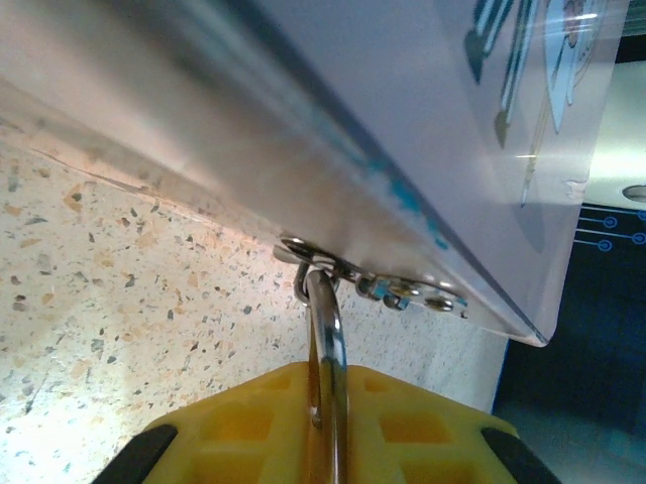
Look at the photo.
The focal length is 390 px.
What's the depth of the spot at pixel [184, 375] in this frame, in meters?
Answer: 0.123 meters
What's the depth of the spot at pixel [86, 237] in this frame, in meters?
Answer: 0.093 meters
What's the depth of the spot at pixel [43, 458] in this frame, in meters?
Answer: 0.094 meters
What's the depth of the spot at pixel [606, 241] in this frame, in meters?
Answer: 0.589 meters
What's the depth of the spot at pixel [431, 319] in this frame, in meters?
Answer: 0.295 meters
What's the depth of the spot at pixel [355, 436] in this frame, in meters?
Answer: 0.062 meters
